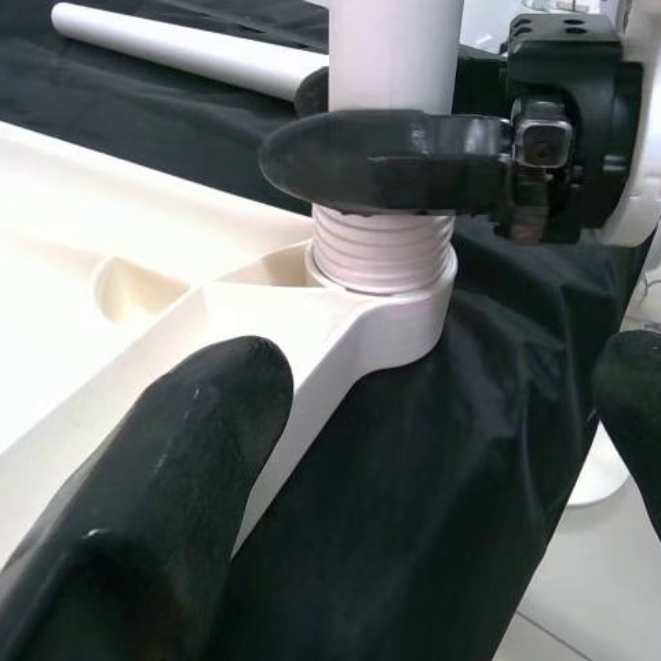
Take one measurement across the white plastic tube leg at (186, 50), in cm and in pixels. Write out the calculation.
Real span ≈ 2.7 cm
Edges: (183, 69), (191, 30)
Span in pixels = √((191 − 183)² + (69 − 30)²) = 40 px
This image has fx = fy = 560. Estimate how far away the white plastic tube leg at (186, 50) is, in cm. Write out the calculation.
Depth = focal length × real span ÷ span in pixels = 560 × 2.7 ÷ 40 = 37.8 cm
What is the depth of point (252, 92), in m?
0.39
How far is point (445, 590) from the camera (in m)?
0.17
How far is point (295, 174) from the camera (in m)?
0.16
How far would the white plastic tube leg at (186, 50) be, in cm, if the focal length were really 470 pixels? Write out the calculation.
Depth = focal length × real span ÷ span in pixels = 470 × 2.7 ÷ 40 = 31.7 cm
